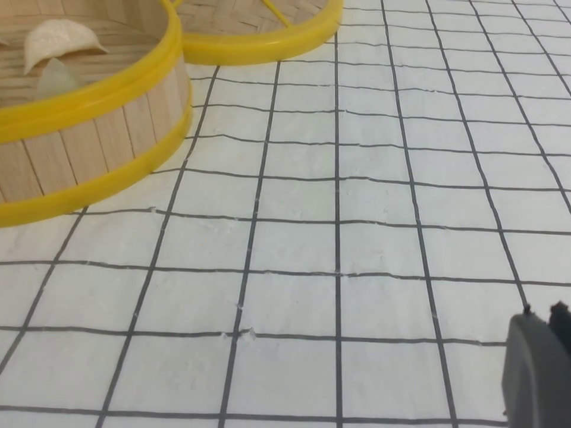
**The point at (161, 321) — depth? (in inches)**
10.2 in

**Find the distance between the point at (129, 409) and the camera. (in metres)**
0.228 m

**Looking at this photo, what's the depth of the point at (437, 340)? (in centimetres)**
24.9 cm

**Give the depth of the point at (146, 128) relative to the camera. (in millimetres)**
326 mm

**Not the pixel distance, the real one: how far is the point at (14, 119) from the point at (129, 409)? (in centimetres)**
14.9 cm

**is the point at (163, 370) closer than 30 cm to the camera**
yes

